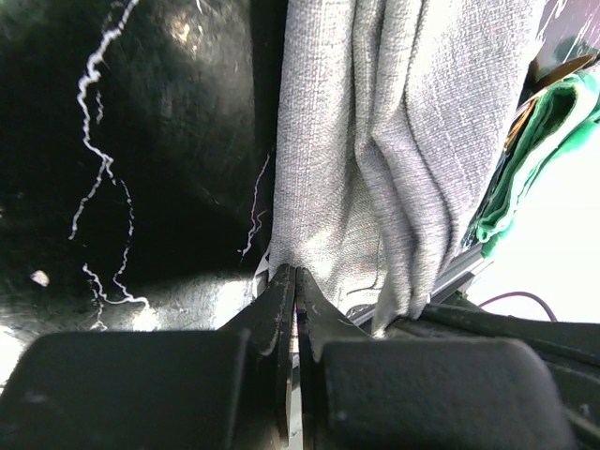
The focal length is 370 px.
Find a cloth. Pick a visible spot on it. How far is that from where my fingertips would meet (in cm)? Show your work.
Where the fingertips would meet: pixel (296, 276), depth ≈ 14.9 cm
Cloth: pixel (400, 91), depth ≈ 11.2 cm
Forward = object depth - fingertip depth = 11.2 - 14.9 = -3.7 cm
Right of the fingertips ≈ 3.2 cm
Down from the fingertips ≈ -6.1 cm
Straight-line distance = sqrt(forward^2 + right^2 + down^2) = sqrt((-3.7)^2 + 3.2^2 + (-6.1)^2) = 7.8 cm
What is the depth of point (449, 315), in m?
0.113
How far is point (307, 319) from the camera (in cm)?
9.0
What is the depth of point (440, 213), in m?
0.116
